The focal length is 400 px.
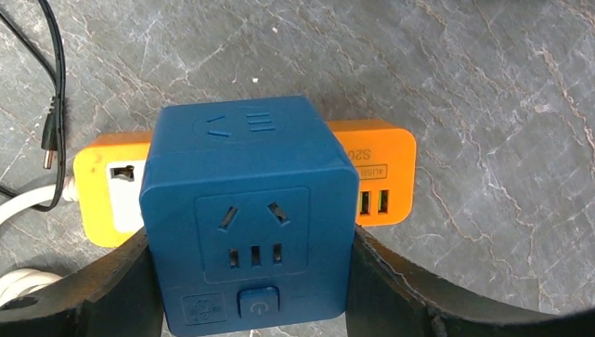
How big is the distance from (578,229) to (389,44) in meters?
0.178

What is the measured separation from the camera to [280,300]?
0.125 meters

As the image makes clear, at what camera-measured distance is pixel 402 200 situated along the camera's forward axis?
0.650ft

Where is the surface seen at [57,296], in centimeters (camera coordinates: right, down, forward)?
(-4.7, 2.5, 7.4)

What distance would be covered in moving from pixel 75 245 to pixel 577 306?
32.9 centimetres

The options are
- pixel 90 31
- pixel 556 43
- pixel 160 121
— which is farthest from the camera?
pixel 556 43

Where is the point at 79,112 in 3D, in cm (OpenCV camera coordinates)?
(-10.8, -2.8, 18.9)

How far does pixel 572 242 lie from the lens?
27.4 cm

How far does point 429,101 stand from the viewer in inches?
8.90

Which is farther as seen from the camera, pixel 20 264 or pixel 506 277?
pixel 506 277

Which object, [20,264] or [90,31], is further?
[20,264]

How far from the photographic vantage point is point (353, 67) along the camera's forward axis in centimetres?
21.2

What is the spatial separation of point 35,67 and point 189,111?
0.098 meters

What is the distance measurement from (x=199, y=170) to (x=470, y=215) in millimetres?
198

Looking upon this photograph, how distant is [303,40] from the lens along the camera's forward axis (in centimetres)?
20.3

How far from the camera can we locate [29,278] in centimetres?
19.4

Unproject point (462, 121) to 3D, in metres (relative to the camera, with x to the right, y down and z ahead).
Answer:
(0.091, -0.026, 0.233)

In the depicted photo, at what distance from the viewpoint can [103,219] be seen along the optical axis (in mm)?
176

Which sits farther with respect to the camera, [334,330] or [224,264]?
[334,330]

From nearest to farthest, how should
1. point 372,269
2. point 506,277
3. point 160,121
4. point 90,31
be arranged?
point 372,269 < point 160,121 < point 90,31 < point 506,277

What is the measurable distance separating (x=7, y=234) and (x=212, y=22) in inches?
6.05

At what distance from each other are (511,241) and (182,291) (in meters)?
0.225

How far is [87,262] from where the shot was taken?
0.690 ft
